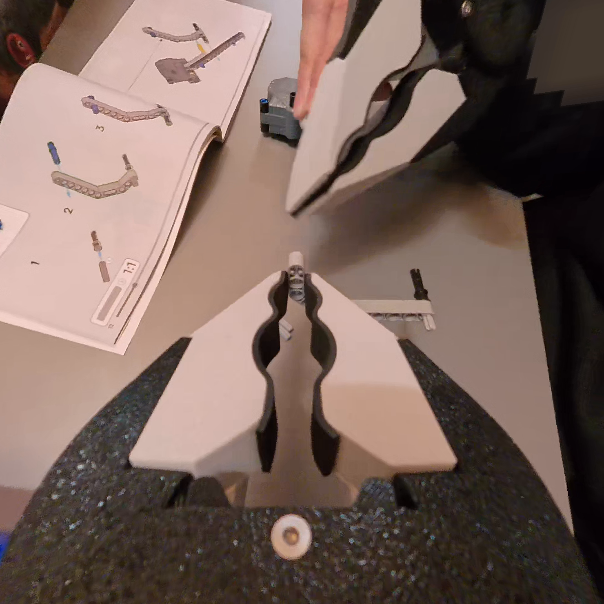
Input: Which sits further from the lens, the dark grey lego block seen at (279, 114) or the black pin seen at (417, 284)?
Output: The dark grey lego block
